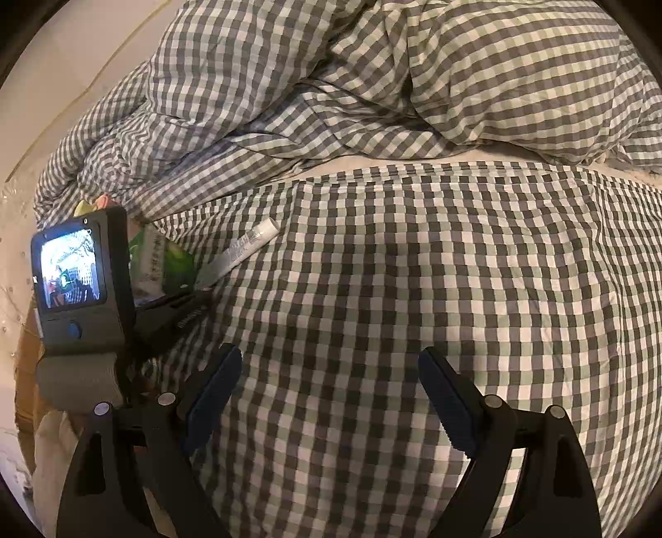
- camera range to pixel (340,412) (inches): 6
- the grey-and-white checked bedsheet at pixel (414,290) camera range (inches): 7
- pixel (483,264) distance from lens (inches): 7
- depth reading for pixel (381,147) (inches): 10
- straight-line distance pixel (483,264) to the grey-and-white checked bedsheet at pixel (414,290) (inches): 2
- closer to viewer pixel (474,98) vs pixel (484,158): pixel (474,98)
